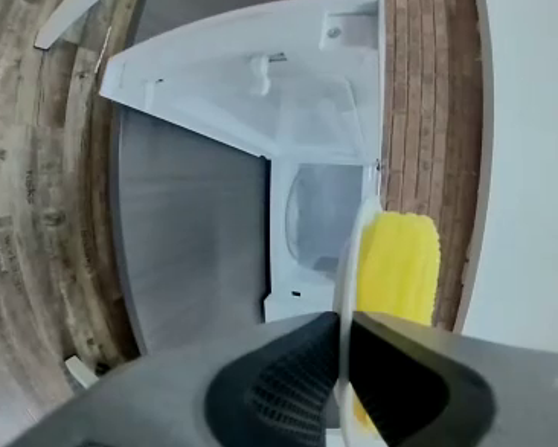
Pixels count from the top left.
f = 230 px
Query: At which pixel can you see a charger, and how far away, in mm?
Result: This photo doesn't show any charger.
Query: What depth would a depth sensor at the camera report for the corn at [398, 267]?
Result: approximately 122 mm
